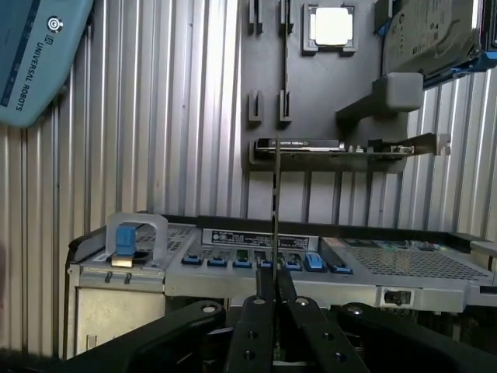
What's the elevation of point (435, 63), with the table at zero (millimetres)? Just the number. 107
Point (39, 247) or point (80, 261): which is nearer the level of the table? point (39, 247)
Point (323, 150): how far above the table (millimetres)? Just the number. 78
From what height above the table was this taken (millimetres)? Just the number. 385
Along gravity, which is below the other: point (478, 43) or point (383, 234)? point (383, 234)
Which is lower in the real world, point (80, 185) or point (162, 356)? point (80, 185)
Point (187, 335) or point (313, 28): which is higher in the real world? point (187, 335)
